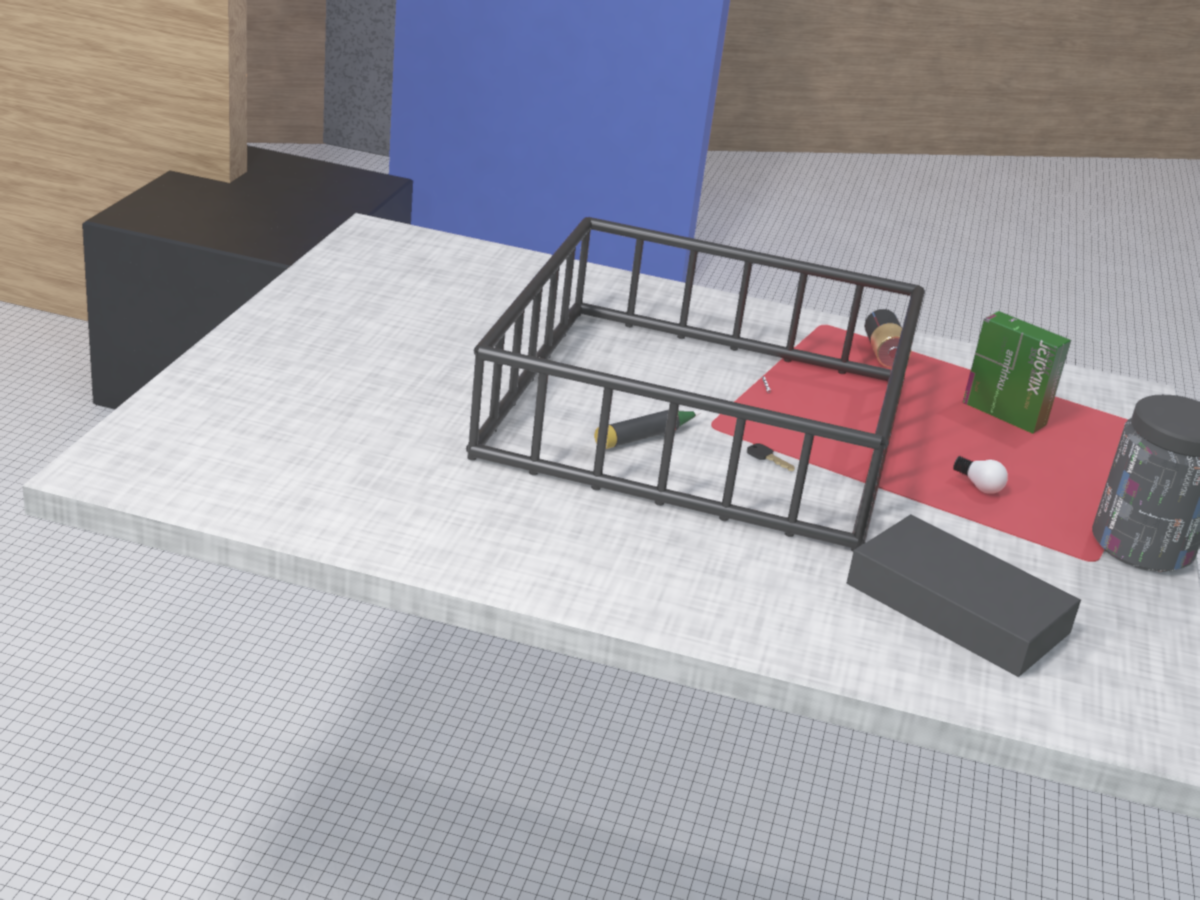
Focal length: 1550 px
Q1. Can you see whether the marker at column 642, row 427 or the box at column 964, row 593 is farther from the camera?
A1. marker

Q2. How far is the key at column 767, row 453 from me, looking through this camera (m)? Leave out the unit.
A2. 1.27

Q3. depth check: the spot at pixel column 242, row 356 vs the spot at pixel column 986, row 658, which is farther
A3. spot at pixel column 242, row 356

